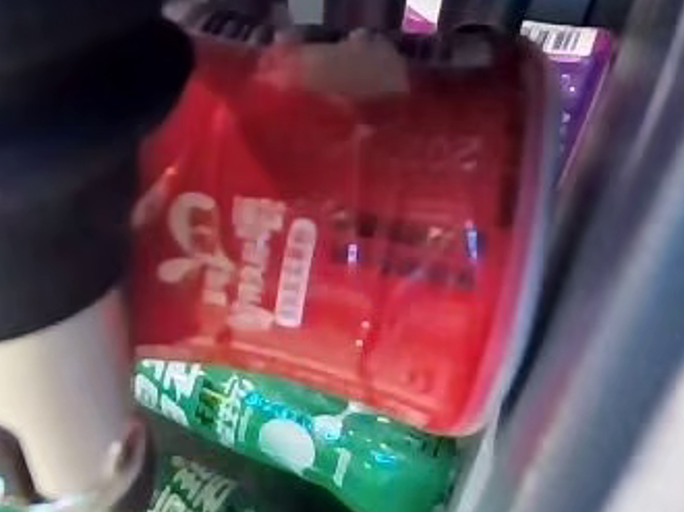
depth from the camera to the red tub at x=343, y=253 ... 9.2 centimetres.
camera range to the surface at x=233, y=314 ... 9.2 centimetres.
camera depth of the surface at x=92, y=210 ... 6.0 centimetres.
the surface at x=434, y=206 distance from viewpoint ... 9.3 centimetres.
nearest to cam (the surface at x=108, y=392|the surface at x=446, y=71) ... The surface at x=108, y=392.
